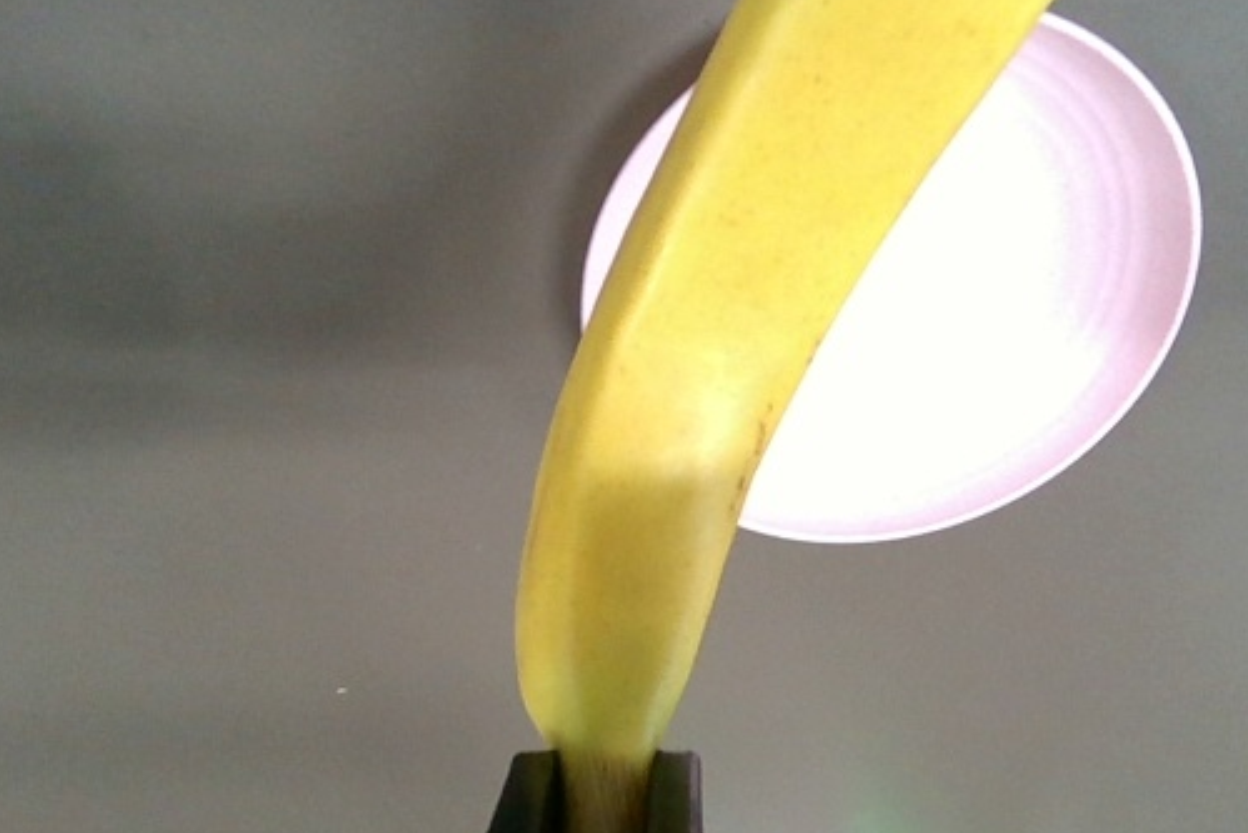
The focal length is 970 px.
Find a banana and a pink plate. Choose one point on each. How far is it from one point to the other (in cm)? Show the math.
Banana: at (789, 328), depth ≈ 12.1 cm
Pink plate: at (989, 351), depth ≈ 34.2 cm
Gap in the image plane ≈ 10.0 cm
Depth gap = 34.2 - 12.1 = 22.1 cm
Total distance = √(gap in the image plane² + depth gap²) = √(10.0² + 22.1²) = 24.3 cm
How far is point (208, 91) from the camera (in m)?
0.286
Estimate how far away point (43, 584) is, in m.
0.409
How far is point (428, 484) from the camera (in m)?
0.382
